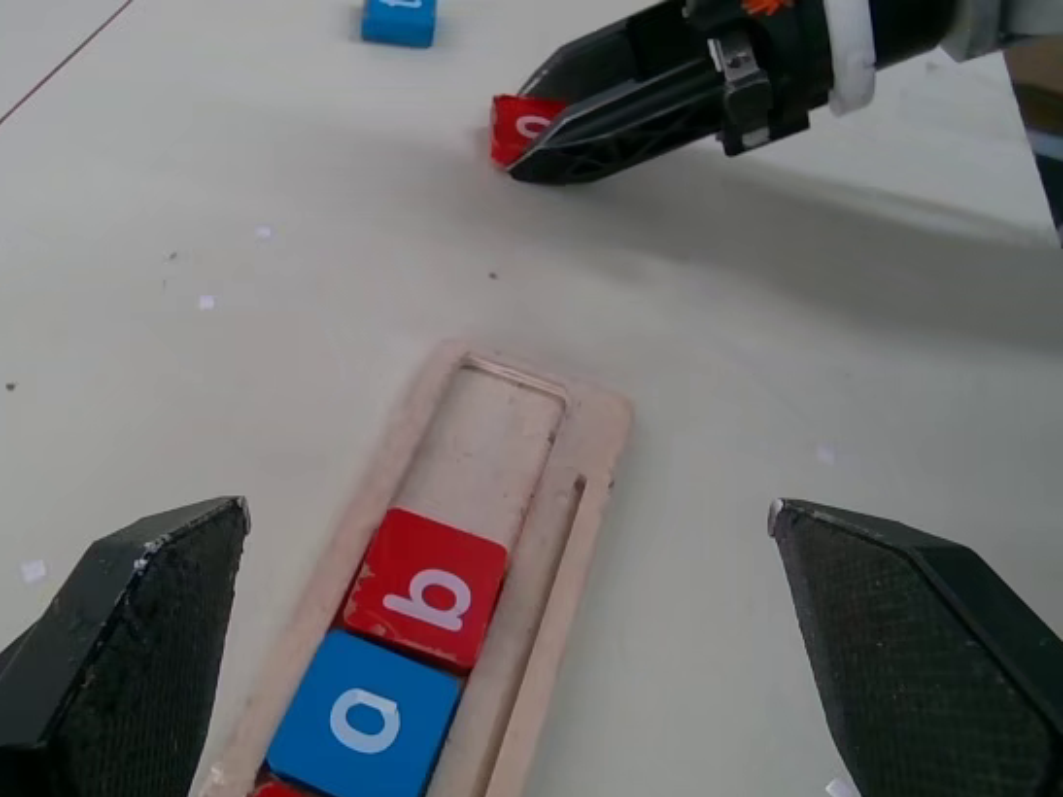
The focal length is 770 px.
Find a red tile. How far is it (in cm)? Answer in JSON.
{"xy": [426, 588], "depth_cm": 17.5}
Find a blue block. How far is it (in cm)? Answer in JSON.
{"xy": [360, 733], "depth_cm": 15.6}
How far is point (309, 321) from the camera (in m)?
0.231
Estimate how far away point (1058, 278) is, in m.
0.291
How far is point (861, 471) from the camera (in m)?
0.221
